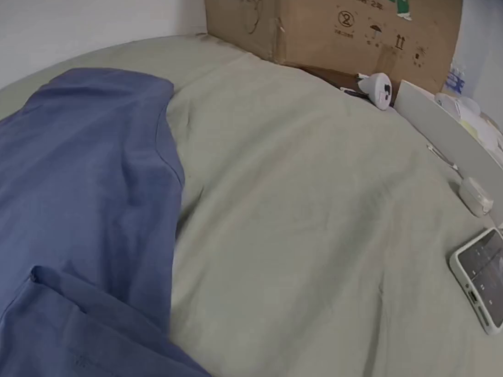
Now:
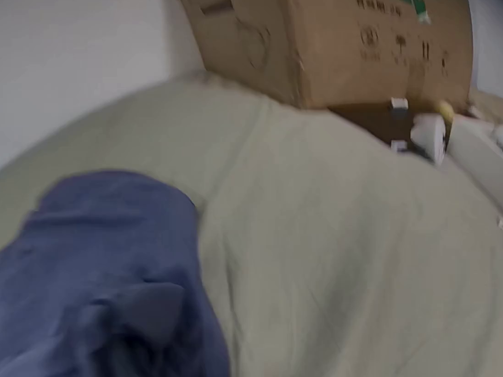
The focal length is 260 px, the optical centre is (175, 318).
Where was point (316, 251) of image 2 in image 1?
[254, 110]
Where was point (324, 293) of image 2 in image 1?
[255, 124]
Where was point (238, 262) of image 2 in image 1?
[195, 109]
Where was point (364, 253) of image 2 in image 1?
[291, 116]
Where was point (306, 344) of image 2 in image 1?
[237, 139]
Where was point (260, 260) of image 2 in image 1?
[211, 109]
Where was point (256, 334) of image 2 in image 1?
[200, 134]
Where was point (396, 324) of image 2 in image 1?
[310, 144]
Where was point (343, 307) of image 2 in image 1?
[269, 130]
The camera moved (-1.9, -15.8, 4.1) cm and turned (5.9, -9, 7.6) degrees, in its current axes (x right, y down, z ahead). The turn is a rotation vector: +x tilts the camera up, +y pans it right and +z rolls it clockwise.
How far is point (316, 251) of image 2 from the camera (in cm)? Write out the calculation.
Same point in image 1: (254, 110)
Lens distortion: too large to triangulate
Depth by eye ≈ 17.7 cm
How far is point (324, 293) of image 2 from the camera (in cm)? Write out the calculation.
Same point in image 1: (255, 124)
Lens distortion: too large to triangulate
Depth by eye ≈ 16.1 cm
